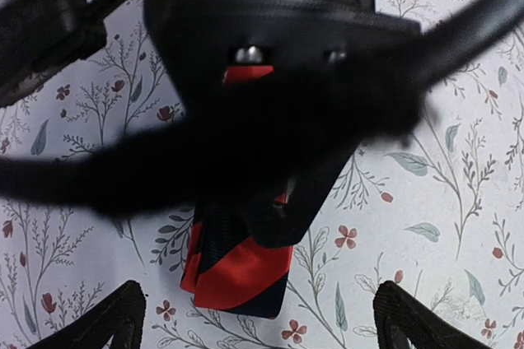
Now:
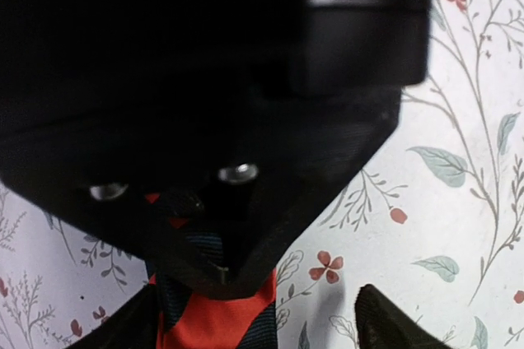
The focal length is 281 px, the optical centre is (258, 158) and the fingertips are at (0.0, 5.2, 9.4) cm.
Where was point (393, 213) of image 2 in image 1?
[383, 196]
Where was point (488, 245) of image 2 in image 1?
[457, 213]
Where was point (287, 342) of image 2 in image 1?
[326, 302]
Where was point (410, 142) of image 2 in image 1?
[386, 151]
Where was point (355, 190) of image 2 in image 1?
[355, 183]
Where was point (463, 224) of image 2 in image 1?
[434, 199]
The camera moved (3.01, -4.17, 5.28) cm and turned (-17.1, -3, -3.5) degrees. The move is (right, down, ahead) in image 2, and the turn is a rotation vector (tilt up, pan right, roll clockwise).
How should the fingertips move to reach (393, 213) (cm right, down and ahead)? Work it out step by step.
Match in image 1: (383, 196)
Lens distortion: noticeable, but triangulation still works here
Without the rotation = (383, 196) rotated by (17.1, 3, 3.5) degrees = (401, 120)
Parallax in y = 120 - 213 = -93 px
Pixels from centre = 120 - 158 = -38 px
Depth = (focal length * move down - pixels from centre * move ahead) / parallax = (281 * (-4.17) - (-38) * 5.28) / (-93) = (-1171.77 - (-200.64)) / (-93) = -971.13 / (-93) = 10.4 cm
Right of the camera ~ 5.5 cm
Down from the camera ~ 2.3 cm
From the fingertips = (right, down, depth) - fingertips = (5.5, 2.3, 10.4) - (0.0, 5.2, 9.4) = (5.5, -2.9, 1.0) cm
Between the fingers? no
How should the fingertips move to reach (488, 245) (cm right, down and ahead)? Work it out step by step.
Match in image 1: (457, 213)
Lens distortion: too large to triangulate
Depth ~ 9.8 cm
Right of the camera ~ 10.9 cm
Down from the camera ~ 4.2 cm
From the fingertips = (right, down, depth) - fingertips = (10.9, 4.2, 9.8) - (0.0, 5.2, 9.4) = (10.9, -1.0, 0.4) cm
Between the fingers? no
